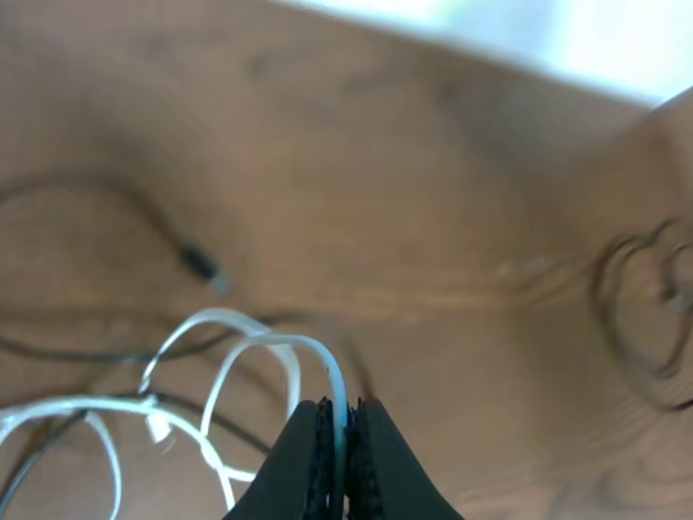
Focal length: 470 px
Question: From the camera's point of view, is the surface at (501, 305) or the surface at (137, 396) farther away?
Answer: The surface at (501, 305)

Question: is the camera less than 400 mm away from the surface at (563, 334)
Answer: Nope

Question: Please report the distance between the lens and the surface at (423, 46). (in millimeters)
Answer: 581 mm

